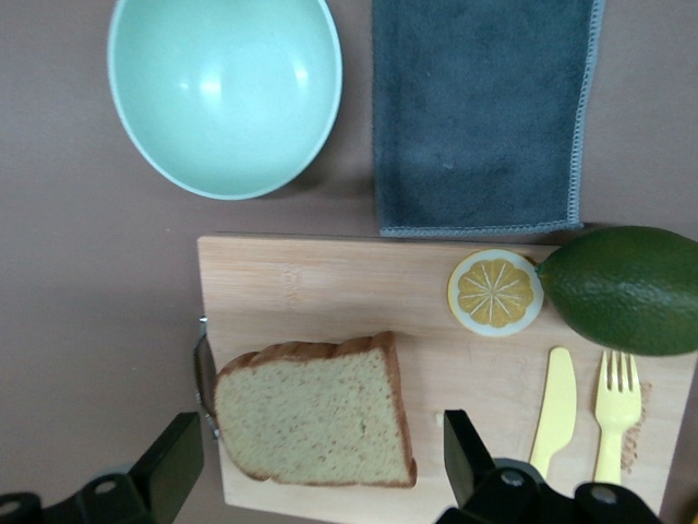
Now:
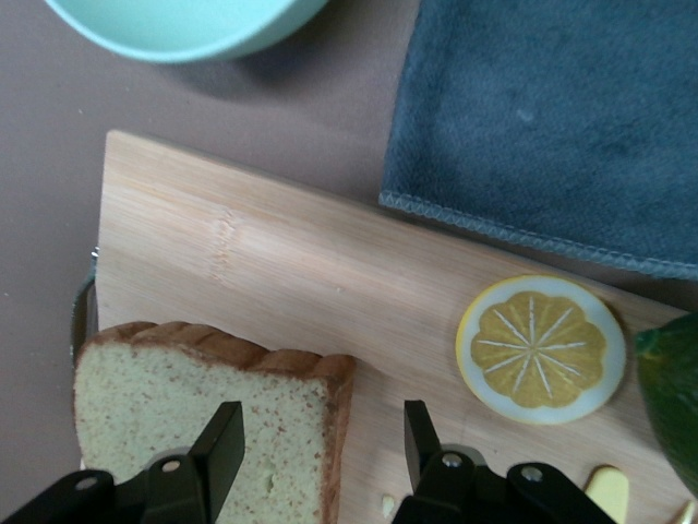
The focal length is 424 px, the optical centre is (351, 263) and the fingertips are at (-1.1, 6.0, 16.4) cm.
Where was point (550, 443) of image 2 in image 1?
[520, 344]
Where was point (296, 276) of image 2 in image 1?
[343, 293]
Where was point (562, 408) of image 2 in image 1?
[519, 321]
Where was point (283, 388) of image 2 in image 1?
[356, 361]
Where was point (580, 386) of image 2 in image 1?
[525, 305]
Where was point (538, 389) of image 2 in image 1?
[503, 314]
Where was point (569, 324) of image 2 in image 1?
[507, 272]
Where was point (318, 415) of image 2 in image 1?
[381, 370]
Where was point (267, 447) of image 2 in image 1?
[355, 402]
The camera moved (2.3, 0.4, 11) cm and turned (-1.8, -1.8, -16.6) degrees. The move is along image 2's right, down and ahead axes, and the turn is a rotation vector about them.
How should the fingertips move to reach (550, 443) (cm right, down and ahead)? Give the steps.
In image 1: (520, 344)
Lens distortion: small
Corrected for the turn = (520, 344) rotated by (1.8, 1.8, 16.6) degrees = (506, 378)
Disparity in y = 378 - 443 = -65 px
Pixels from centre = 378 - 263 = 115 px
Depth = (focal length · move down - pixels from centre · move ahead) / disparity = (424 · 0.4 - 115 · 11) / (-65) = (169.6 - 1265) / (-65) = -1095.4 / (-65) = 16.9 cm
Right of the camera = (x - centre x) · depth / focal length = (550 - 351) · 16.9 / 424 = 7.9 cm
Down from the camera = (y - centre y) · depth / focal length = (443 - 263) · 16.9 / 424 = 7.2 cm
Offset = (right, down, depth) - fingertips = (7.9, 7.2, 16.9) - (-1.1, 6.0, 16.4) = (9.0, 1.2, 0.5) cm
Between the fingers? no
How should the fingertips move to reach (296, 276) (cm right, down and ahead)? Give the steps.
In image 1: (343, 293)
Lens distortion: small
Corrected for the turn = (343, 293) rotated by (1.8, 1.8, 16.6) degrees = (350, 278)
Disparity in x = 350 - 296 = 54 px
Pixels from centre = 350 - 351 = -1 px
Depth = (focal length · move right - pixels from centre · move ahead) / disparity = (424 · 2.3 - (-1) · 11) / 54 = (975.2 - (-11)) / 54 = 986.2 / 54 = 18.3 cm
Right of the camera = (x - centre x) · depth / focal length = (296 - 351) · 18.3 / 424 = -2.4 cm
Down from the camera = (y - centre y) · depth / focal length = (276 - 263) · 18.3 / 424 = 0.6 cm
Offset = (right, down, depth) - fingertips = (-2.4, 0.6, 18.3) - (-1.1, 6.0, 16.4) = (-1.3, -5.4, 1.9) cm
Between the fingers? no
